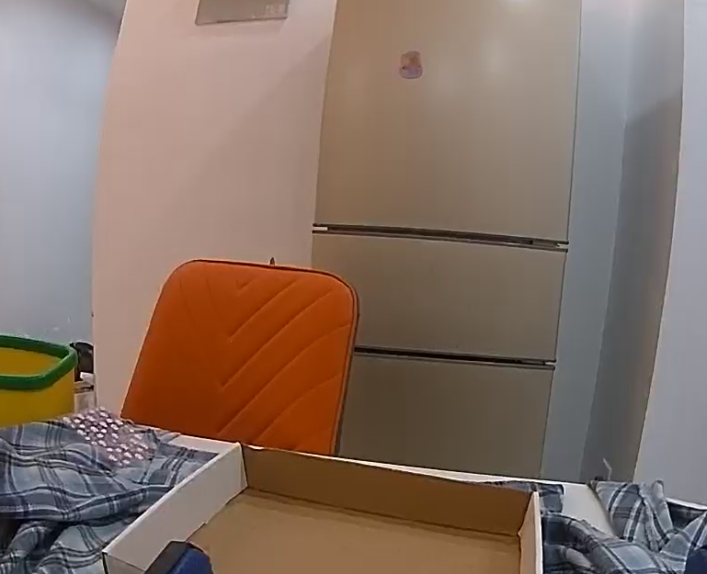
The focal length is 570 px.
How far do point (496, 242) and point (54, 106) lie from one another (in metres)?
2.981

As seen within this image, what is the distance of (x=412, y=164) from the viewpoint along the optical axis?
1.126 metres

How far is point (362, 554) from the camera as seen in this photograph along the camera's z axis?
358mm

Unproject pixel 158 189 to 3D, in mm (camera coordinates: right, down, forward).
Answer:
(-649, -335, 1783)

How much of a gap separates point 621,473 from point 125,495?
4.041 feet

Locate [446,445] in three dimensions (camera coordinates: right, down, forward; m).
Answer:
(0.195, 0.337, 1.156)

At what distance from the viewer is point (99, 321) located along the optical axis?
187.0cm

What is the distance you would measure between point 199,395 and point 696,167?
1.113 metres

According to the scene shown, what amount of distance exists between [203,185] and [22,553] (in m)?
1.560

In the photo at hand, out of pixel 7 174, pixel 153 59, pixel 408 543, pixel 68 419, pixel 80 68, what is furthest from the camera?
pixel 80 68

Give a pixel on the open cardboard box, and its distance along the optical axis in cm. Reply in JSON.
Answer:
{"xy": [359, 571], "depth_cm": 33.8}

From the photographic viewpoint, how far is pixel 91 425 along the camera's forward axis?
19.72 inches

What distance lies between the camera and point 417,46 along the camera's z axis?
110.7cm

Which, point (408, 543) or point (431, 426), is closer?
point (408, 543)

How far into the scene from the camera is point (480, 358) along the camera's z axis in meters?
1.133

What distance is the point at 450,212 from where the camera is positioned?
112.0cm

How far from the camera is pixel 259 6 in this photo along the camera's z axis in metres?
1.674

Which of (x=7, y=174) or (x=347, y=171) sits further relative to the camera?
(x=7, y=174)
